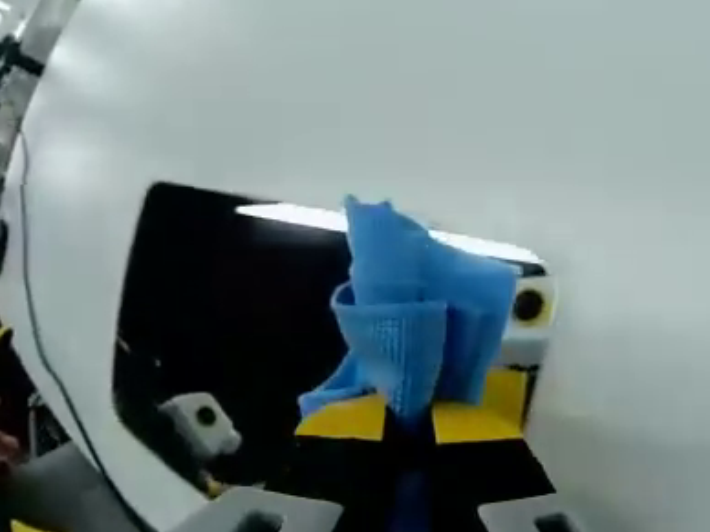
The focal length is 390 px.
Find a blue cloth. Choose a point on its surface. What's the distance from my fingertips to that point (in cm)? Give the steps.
Where the fingertips would meet: at (422, 382), depth: about 12.8 cm
Blue cloth: at (419, 308), depth: about 9.6 cm
Forward = object depth - fingertip depth = 9.6 - 12.8 = -3.2 cm
Right of the fingertips: about -0.4 cm
Down from the fingertips: about -3.4 cm
Distance = sqrt(forward^2 + right^2 + down^2) = sqrt((-3.2)^2 + (-0.4)^2 + (-3.4)^2) = 4.7 cm
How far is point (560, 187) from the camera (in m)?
0.135
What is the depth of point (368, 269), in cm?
10.2
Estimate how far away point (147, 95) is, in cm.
24.6
